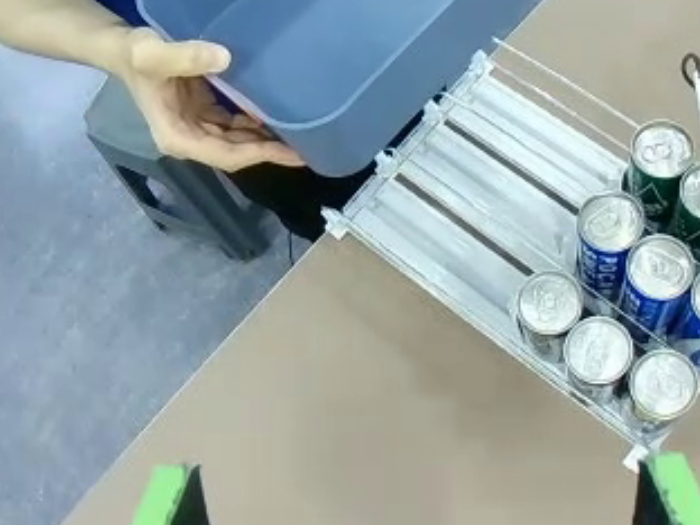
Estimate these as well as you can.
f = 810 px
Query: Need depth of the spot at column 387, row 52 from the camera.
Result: Around 22.9 in.
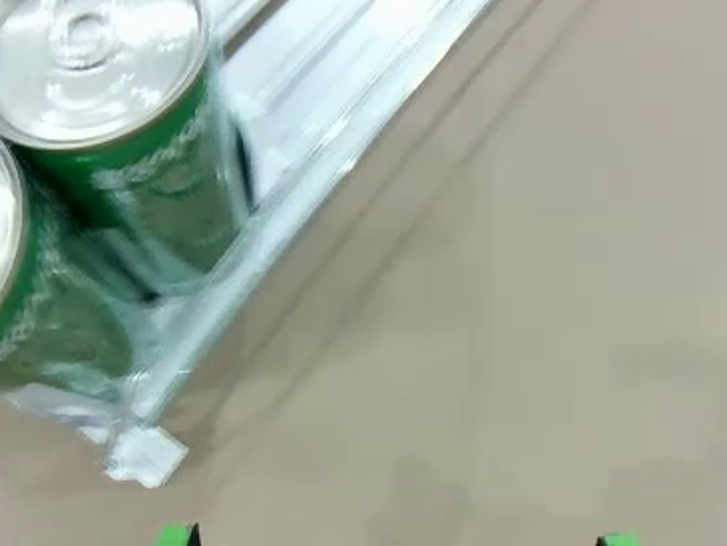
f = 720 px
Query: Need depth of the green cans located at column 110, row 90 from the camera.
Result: Around 5.2 in.
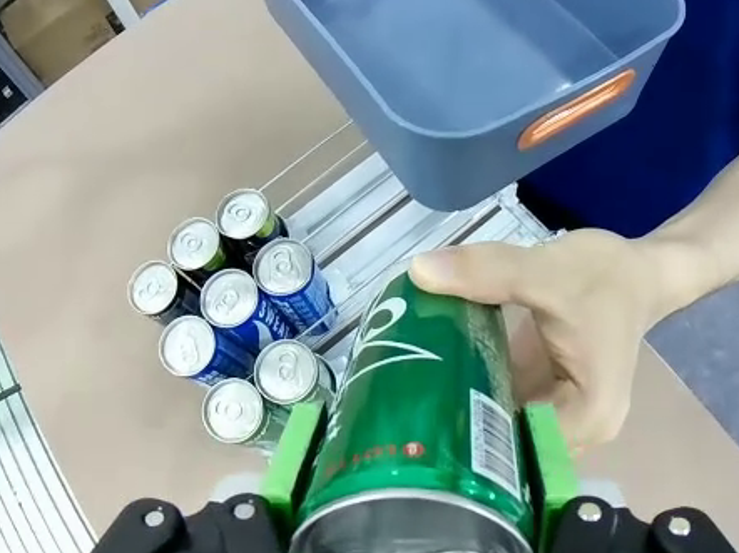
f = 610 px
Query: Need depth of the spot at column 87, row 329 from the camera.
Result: Around 26.2 in.
